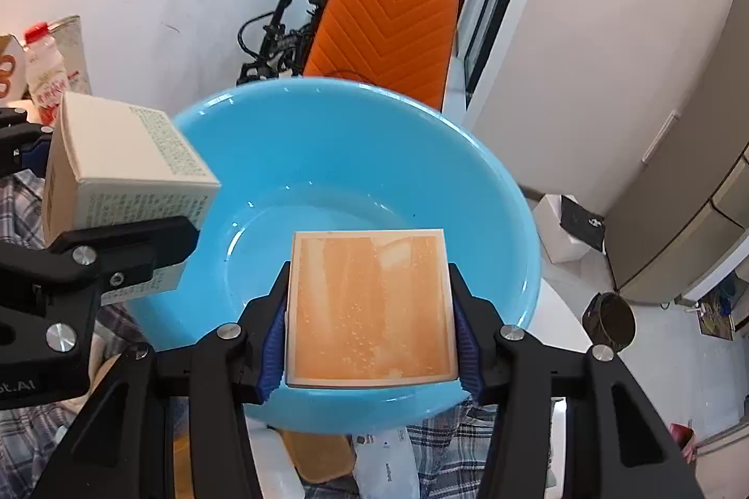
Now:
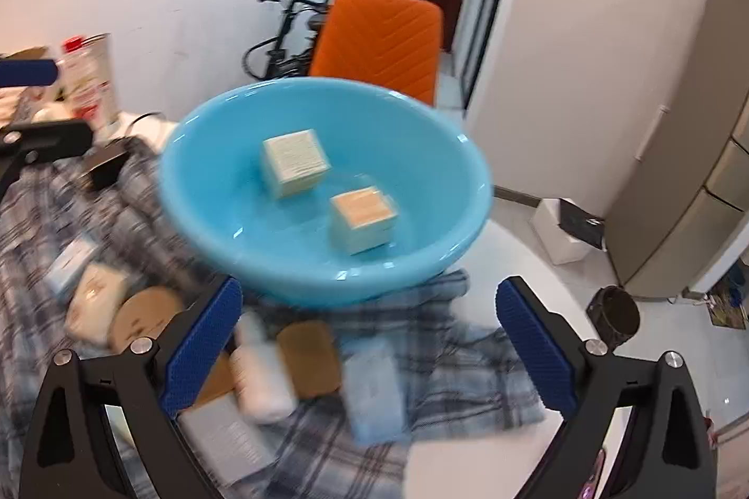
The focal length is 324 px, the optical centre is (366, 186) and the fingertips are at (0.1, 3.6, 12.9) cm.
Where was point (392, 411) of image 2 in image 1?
[409, 494]
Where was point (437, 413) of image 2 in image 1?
[452, 484]
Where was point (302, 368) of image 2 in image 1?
[309, 455]
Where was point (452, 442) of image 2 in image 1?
out of view
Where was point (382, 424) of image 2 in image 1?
out of view
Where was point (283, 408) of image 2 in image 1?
out of view
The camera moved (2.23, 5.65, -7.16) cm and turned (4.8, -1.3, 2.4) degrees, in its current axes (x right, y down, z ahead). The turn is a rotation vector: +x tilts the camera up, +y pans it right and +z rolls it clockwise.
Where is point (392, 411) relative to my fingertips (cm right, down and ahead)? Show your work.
Match in image 1: (409, 494)
Lens distortion: too large to triangulate
Depth ≈ 19.8 cm
Right of the camera ≈ 2.0 cm
Down from the camera ≈ 16.7 cm
Offset = (right, down, depth) − fingertips = (2.0, 16.7, 19.8) − (0.1, 3.6, 12.9) = (1.9, 13.1, 6.9) cm
Would closing now pinch that exact spot? no
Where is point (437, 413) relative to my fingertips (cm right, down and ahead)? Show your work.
Match in image 1: (452, 484)
Lens distortion: too large to triangulate
Depth ≈ 21.5 cm
Right of the camera ≈ 5.9 cm
Down from the camera ≈ 18.7 cm
Offset = (right, down, depth) − fingertips = (5.9, 18.7, 21.5) − (0.1, 3.6, 12.9) = (5.8, 15.1, 8.6) cm
Would closing now pinch that exact spot? no
